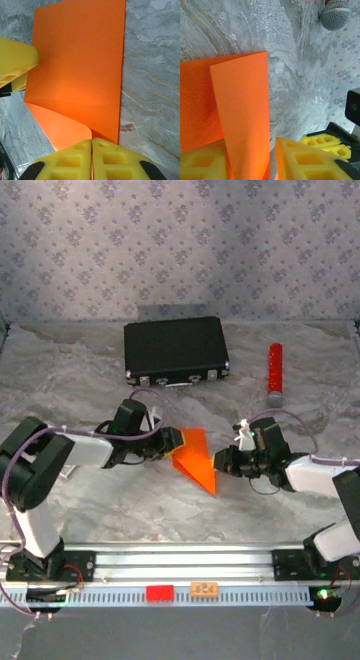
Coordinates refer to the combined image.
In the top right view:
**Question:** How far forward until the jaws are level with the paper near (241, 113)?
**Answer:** 0.6 cm

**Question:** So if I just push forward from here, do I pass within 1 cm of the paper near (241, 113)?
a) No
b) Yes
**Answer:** a

